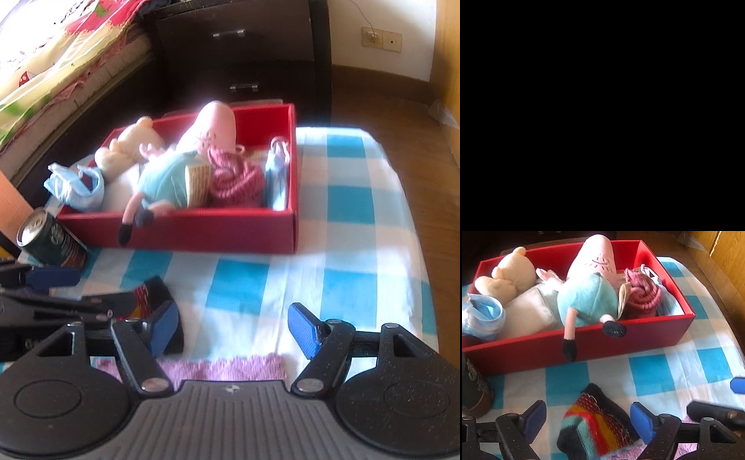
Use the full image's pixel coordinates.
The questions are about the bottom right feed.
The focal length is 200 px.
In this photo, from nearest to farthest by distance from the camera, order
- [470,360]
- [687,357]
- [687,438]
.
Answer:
1. [687,438]
2. [470,360]
3. [687,357]

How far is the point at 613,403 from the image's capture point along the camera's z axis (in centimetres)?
21.8

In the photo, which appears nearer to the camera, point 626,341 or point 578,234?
point 626,341

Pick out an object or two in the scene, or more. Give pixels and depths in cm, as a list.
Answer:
- box (643, 340): 24.7 cm
- sock (595, 427): 17.7 cm

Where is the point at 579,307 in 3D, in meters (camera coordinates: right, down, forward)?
(-0.024, -0.040, 0.202)

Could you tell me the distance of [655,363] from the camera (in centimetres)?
26.4

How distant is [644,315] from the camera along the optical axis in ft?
0.760

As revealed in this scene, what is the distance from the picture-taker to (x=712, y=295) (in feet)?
2.566

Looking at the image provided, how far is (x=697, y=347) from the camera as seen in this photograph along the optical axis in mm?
284

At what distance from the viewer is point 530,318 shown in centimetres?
22.9

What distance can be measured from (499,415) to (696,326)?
31.9cm

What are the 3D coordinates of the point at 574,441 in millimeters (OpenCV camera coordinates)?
(-26, 89, 168)

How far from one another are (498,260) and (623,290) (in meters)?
0.219

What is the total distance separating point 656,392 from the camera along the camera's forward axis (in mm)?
243

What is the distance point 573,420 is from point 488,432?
4.28 inches

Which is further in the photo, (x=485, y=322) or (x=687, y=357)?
(x=687, y=357)

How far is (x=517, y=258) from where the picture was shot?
0.838 ft

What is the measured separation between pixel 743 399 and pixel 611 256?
0.949 feet
